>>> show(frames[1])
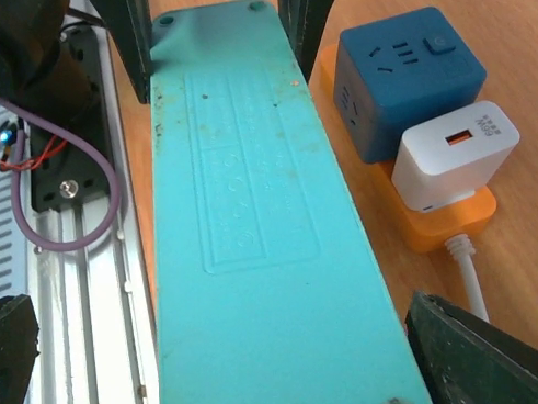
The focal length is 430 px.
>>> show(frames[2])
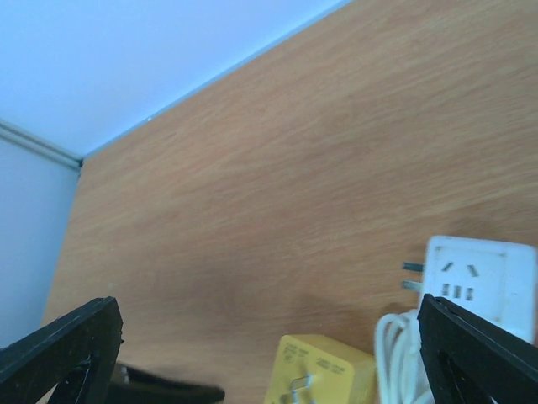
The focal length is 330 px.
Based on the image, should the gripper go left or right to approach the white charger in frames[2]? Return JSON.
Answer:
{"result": "right"}
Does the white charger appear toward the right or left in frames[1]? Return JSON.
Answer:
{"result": "right"}
